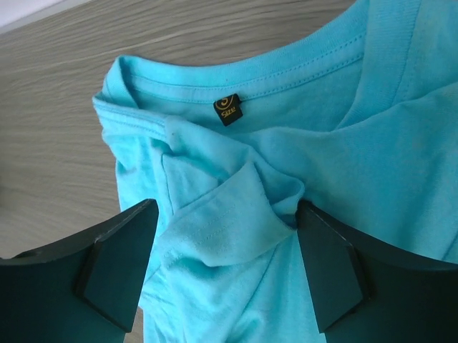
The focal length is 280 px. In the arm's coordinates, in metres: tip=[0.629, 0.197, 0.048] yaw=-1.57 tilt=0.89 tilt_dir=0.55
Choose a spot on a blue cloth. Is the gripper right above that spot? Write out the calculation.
Blue cloth: pixel (347, 128)
Going straight down, the gripper lands at: (224, 204)
Error right in the image ≈ 0.057 m
Error up in the image ≈ 0.041 m
Image right, in the arm's axes = (cos(yaw), sin(yaw)) = (cos(-1.57), sin(-1.57)) = (0.001, -1.000)
Image up, in the arm's axes = (-sin(yaw), cos(yaw)) = (1.000, 0.001)
Move = error right × image right + error up × image up = 0.057 × (0.001, -1.000) + 0.041 × (1.000, 0.001) = (0.041, -0.057) m
New position = tip + move = (0.629, 0.197) + (0.041, -0.057) = (0.670, 0.140) m
Length of the move = √(0.041² + (-0.057)²) = 0.070 m
Lined up (within 0.02 m)? 0.070 ≥ 0.02, so no
